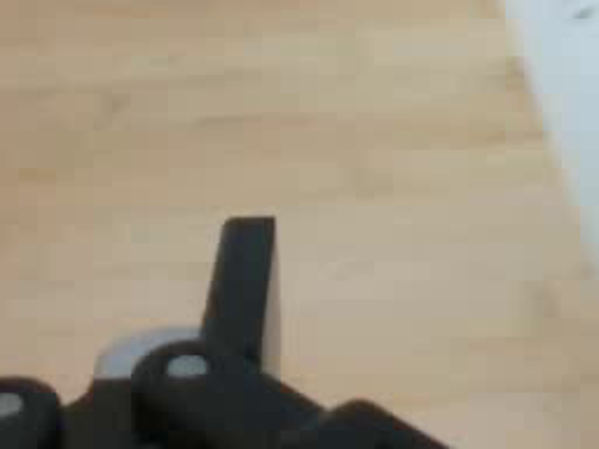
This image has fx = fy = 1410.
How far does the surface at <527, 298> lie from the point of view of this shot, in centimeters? 57.4 centimeters
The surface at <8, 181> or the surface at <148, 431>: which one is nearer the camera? the surface at <148, 431>
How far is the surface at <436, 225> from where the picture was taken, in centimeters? 59.2 centimeters
